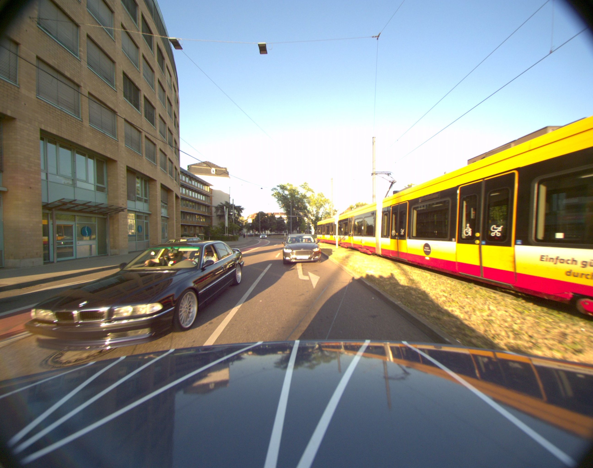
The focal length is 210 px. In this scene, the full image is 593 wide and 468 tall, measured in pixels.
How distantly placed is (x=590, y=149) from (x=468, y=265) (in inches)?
118

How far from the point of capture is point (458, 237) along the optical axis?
5.70 m

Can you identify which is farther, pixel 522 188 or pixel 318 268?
pixel 318 268

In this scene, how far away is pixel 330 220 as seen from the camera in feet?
82.9

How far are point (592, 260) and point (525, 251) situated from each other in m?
0.95

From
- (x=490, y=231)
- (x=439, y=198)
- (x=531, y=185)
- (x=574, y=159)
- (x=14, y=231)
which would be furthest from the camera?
(x=14, y=231)

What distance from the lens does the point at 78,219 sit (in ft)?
42.2

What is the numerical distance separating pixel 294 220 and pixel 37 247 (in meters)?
69.0

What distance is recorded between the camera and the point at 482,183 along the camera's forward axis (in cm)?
496

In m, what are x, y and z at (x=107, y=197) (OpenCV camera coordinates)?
(-13.57, -2.75, 14.84)

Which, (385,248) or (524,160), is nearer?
(524,160)

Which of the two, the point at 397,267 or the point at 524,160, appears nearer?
the point at 524,160

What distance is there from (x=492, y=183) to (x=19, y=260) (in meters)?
17.9

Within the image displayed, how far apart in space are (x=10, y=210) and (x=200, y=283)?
41.4 feet

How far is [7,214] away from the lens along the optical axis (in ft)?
31.0

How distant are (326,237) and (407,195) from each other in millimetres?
18694

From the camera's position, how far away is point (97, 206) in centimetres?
1258

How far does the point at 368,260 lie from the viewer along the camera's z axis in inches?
433

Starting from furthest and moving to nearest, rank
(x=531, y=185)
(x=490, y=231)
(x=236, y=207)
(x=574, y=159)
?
(x=236, y=207) > (x=490, y=231) > (x=531, y=185) > (x=574, y=159)

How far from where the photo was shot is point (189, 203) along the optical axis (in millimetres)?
51484

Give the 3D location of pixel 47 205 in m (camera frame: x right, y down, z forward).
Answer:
(-13.40, -1.66, 11.14)

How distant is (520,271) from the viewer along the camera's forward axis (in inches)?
160

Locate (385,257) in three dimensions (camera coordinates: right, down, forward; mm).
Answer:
(4384, 1036, 10348)
